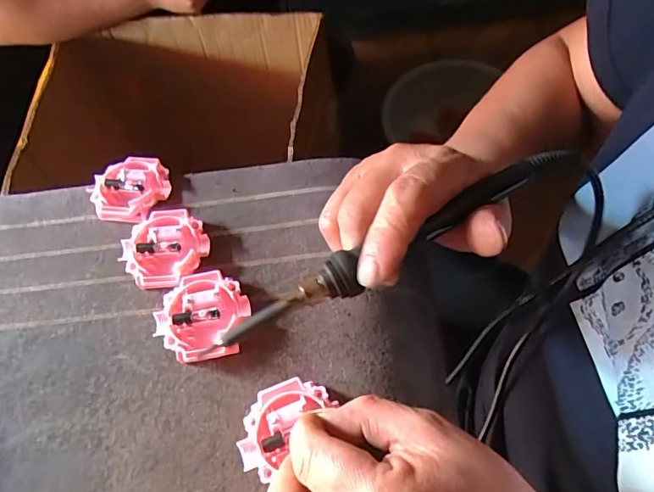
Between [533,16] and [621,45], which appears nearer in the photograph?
[621,45]

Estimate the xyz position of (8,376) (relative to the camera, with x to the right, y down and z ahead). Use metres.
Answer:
(-0.192, 0.078, 0.287)

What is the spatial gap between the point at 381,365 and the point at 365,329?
0.073ft

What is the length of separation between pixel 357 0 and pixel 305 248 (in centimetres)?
93.9

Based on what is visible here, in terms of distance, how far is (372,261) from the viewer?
0.213 meters

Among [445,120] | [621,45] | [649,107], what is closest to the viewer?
[649,107]

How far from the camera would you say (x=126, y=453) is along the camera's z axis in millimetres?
261

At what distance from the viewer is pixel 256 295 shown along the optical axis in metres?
0.295

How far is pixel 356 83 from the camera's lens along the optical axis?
105.0 cm

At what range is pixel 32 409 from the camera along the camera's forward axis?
0.276m

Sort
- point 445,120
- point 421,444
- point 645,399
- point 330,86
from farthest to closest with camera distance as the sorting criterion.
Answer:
point 445,120
point 330,86
point 645,399
point 421,444

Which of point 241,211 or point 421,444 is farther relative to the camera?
point 241,211

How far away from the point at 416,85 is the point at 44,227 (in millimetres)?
976

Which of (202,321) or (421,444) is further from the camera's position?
(202,321)

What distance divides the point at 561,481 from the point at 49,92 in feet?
2.527

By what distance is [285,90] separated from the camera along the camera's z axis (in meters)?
0.805

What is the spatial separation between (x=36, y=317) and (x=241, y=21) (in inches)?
20.78

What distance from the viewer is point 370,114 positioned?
1.133m

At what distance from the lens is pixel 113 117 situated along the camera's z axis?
76.3 cm

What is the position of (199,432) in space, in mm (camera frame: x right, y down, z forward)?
(-71, 103, 264)

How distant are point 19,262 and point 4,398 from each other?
0.296 feet

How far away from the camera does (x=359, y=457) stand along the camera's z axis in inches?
7.60

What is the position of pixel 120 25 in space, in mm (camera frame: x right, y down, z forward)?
(-301, -321, 695)
